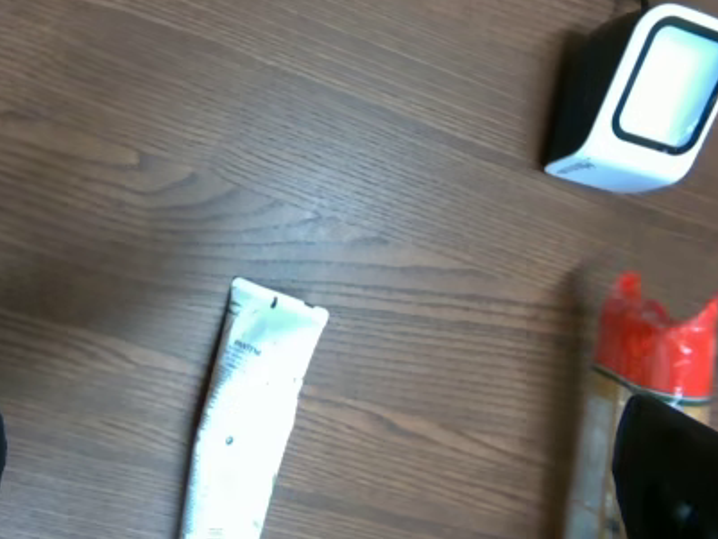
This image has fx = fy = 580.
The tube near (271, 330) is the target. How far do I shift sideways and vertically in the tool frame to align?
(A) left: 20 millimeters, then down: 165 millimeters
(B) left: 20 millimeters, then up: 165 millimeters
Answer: (A) left: 20 millimeters, then down: 165 millimeters
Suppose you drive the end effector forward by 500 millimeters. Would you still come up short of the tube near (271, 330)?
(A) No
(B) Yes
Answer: (A) No
